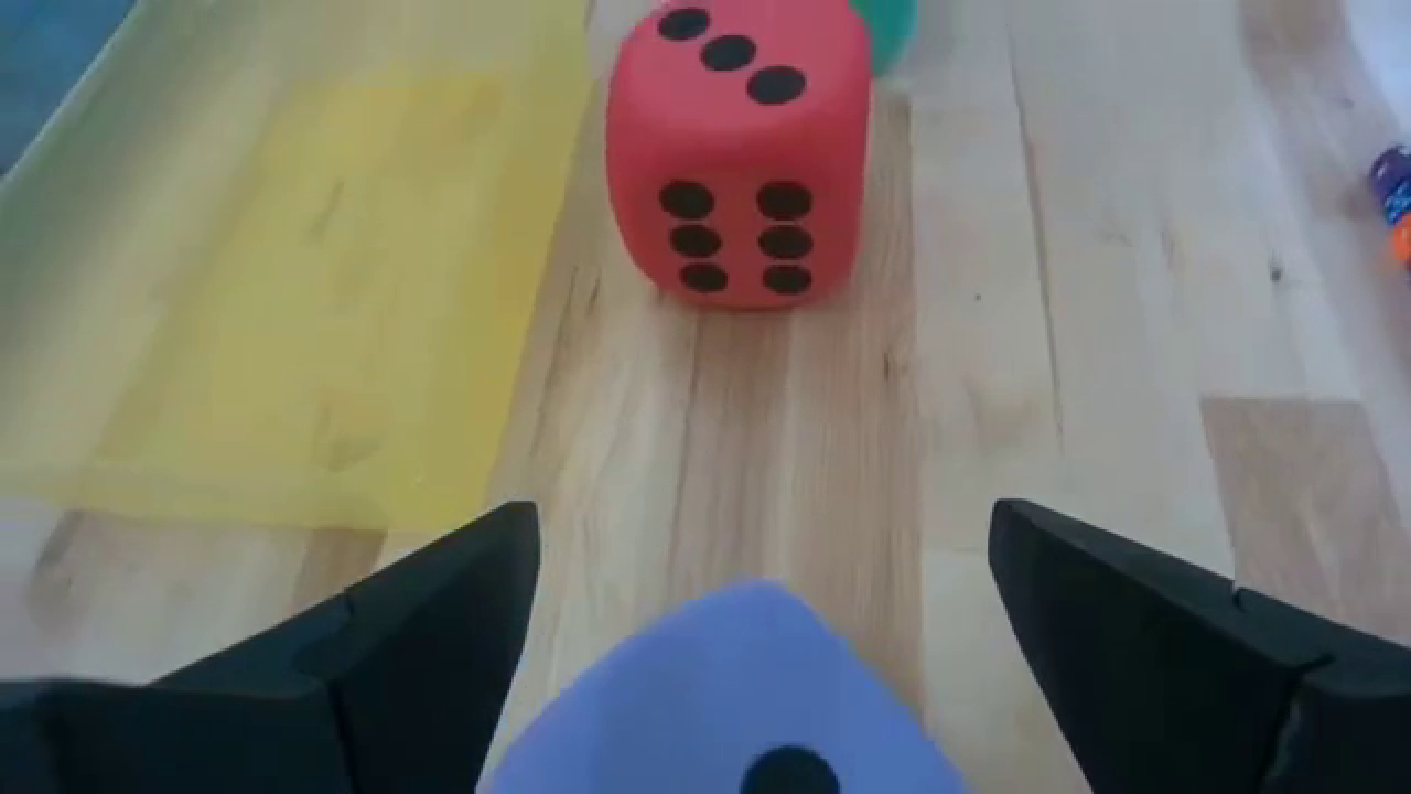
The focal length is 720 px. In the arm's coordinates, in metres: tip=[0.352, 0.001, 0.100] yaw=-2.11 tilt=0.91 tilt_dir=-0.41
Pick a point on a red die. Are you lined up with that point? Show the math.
Red die: pixel (741, 84)
Going straight down, the gripper lands at: (811, 672)
Gap right in the image ≈ -0.004 m
Gap up in the image ≈ 0.143 m
Image right, in the arm's axes = (cos(yaw), sin(yaw)) = (cos(-2.11), sin(-2.11)) = (-0.513, -0.858)
Image up, in the arm's axes = (-sin(yaw), cos(yaw)) = (0.858, -0.513)
Move = gap right × image right + gap up × image up = -0.004 × (-0.513, -0.858) + 0.143 × (0.858, -0.513) = (0.125, -0.070) m
New position = tip + move = (0.352, 0.001) + (0.125, -0.070) = (0.477, -0.069) m
Distance to move = √(0.125² + (-0.070)²) = 0.143 m
Lined up (within 0.02 m)? 0.143 ≥ 0.02, so no
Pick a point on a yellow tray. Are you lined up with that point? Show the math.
Yellow tray: pixel (281, 195)
Going straight down, the gripper lands at: (811, 672)
Gap right in the image ≈ -0.227 m
Gap up in the image ≈ 0.215 m
Image right, in the arm's axes = (cos(yaw), sin(yaw)) = (cos(-2.11), sin(-2.11)) = (-0.513, -0.858)
Image up, in the arm's axes = (-sin(yaw), cos(yaw)) = (0.858, -0.513)
Move = gap right × image right + gap up × image up = -0.227 × (-0.513, -0.858) + 0.215 × (0.858, -0.513) = (0.301, 0.084) m
New position = tip + move = (0.352, 0.001) + (0.301, 0.084) = (0.653, 0.085) m
Distance to move = √(0.301² + 0.084²) = 0.313 m
Lined up (within 0.02 m)? 0.313 ≥ 0.02, so no
